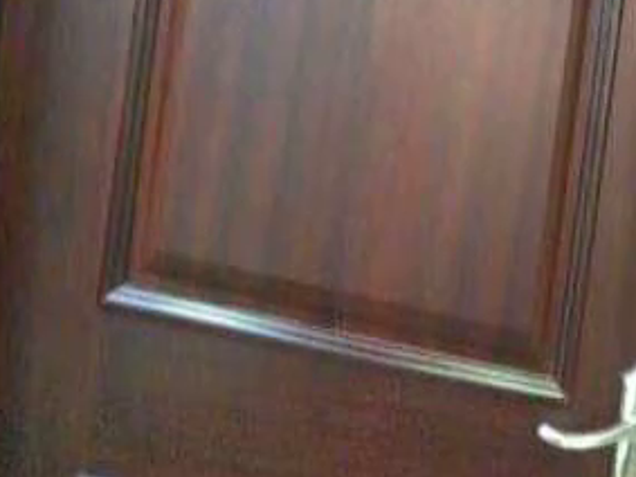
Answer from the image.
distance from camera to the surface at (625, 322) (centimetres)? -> 65.2 cm, roughly.
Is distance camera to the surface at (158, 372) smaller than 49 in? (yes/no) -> yes
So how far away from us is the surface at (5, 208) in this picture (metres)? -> Roughly 0.723 m from the viewpoint.
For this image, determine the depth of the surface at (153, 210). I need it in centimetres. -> It's roughly 71.1 cm from the lens.
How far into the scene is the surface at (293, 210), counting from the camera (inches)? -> 27.4 in or so.
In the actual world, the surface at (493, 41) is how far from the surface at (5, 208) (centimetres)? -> Estimated: 46.9 cm.
